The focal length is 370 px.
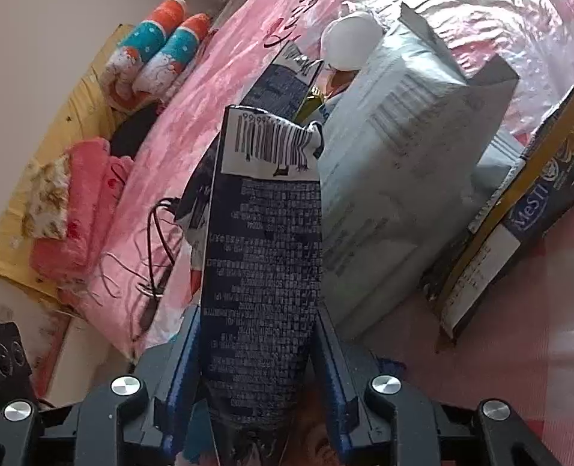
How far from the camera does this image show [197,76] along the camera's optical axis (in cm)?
154.6

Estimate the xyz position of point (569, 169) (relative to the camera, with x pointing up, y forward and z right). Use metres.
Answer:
(0.022, 0.106, 0.106)

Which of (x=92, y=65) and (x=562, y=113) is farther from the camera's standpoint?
(x=92, y=65)

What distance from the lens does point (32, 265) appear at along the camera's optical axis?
1.56 meters

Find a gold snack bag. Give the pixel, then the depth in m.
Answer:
(553, 191), 0.108 m

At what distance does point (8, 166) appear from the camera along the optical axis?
5.611ft

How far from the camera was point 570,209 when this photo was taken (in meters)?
0.12

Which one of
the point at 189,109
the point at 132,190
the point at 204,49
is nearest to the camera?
the point at 189,109

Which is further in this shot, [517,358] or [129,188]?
[129,188]

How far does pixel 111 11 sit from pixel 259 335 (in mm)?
2932

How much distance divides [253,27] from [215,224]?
126.8cm

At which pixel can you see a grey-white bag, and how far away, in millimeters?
[397, 161], 121 millimeters

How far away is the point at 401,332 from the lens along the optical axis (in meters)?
0.16

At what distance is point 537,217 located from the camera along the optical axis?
110 millimetres

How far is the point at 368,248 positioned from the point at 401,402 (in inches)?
2.79

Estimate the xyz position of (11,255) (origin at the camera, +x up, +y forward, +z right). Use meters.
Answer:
(-0.138, 1.633, -1.513)

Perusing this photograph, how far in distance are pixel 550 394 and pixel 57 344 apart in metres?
1.98

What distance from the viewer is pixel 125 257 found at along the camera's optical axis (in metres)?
1.06

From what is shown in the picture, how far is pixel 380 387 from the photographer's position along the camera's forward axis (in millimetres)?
81
